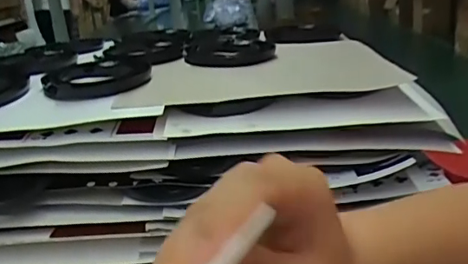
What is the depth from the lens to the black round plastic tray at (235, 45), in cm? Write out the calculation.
Edges: (185, 52), (275, 45)
Actual size across the view ≈ 12.8 cm
Size in pixels = sqrt((275 - 185)^2 + (52 - 45)^2) = 90 px
Focal length ≈ 500 px
Distance = focal length * actual size / size in pixels = 500 * 12.8 / 90 = 71.1 cm
